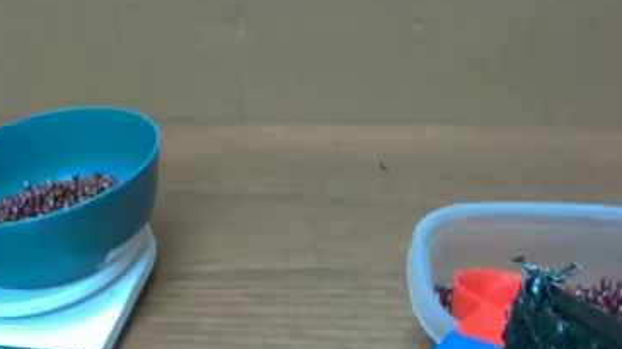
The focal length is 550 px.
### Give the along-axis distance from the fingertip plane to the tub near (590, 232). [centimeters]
18.9 centimeters

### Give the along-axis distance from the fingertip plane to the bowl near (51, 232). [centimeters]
18.8 centimeters

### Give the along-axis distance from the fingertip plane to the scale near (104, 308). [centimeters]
19.5 centimeters

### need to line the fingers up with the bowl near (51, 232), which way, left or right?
left

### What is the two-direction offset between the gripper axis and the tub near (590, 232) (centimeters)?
20.0 centimeters right; 13.0 centimeters down

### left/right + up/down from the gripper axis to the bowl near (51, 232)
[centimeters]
11.3 centimeters left; 13.1 centimeters down

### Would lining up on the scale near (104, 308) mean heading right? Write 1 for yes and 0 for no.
0

